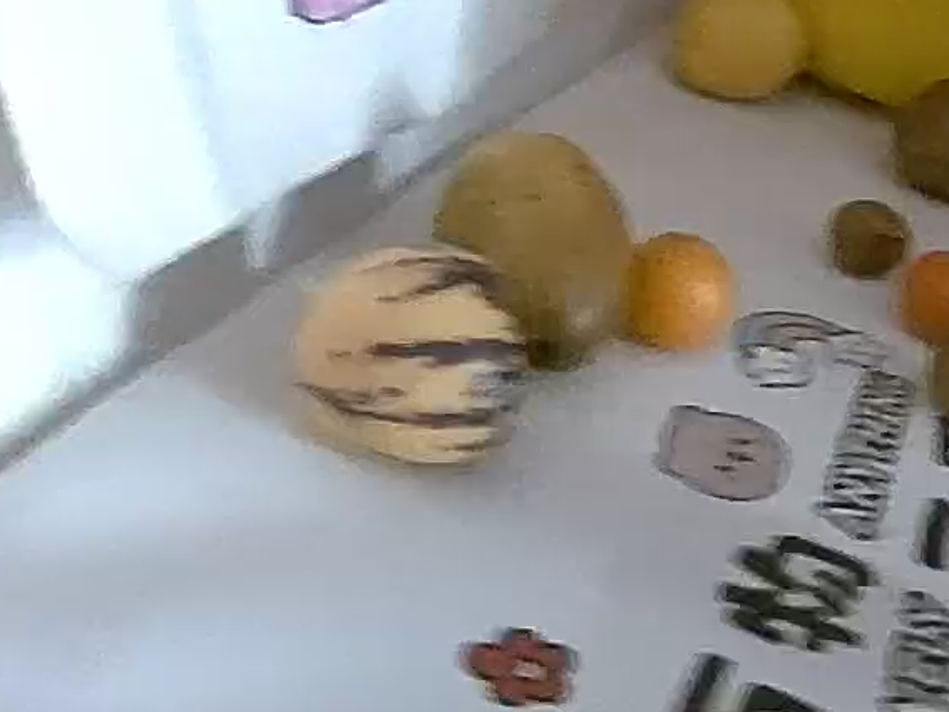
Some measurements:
Q: If a robot wrongly reported which side of the similar striped melon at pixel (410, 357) the yellow-green fruit at pixel (737, 32) is on, what did it report, right or left?
A: left
Q: If a box is put right beside the similar striped melon on its right-hand side in the picture, is it horizontally closer to the yellow-green fruit at pixel (737, 32) than the similar striped melon is?
A: yes
Q: Sweeping a ruler's edge bottom-to-top across the picture, which object does it meet first, the similar striped melon or the yellow-green fruit at pixel (737, 32)?
A: the similar striped melon
Q: Making a collage where they overlap and the real depth order is kept, which of the yellow-green fruit at pixel (737, 32) or the similar striped melon goes in front?
A: the similar striped melon
Q: With scissors working up from the picture's bottom, which of the similar striped melon or the yellow-green fruit at pixel (737, 32) do they reach first?
A: the similar striped melon
